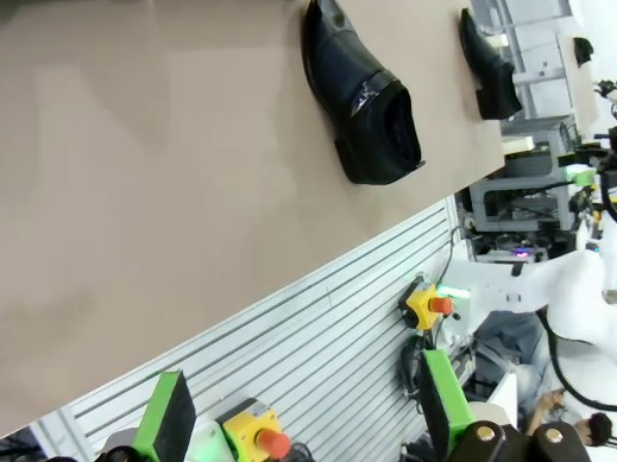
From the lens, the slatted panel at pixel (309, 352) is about 74.0 cm away.
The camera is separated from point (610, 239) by 261.6 cm.
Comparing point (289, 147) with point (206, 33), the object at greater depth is point (289, 147).
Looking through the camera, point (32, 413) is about 30.1 cm away.
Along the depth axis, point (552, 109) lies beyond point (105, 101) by 333.9 cm.
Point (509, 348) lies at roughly 266.7 cm from the camera.
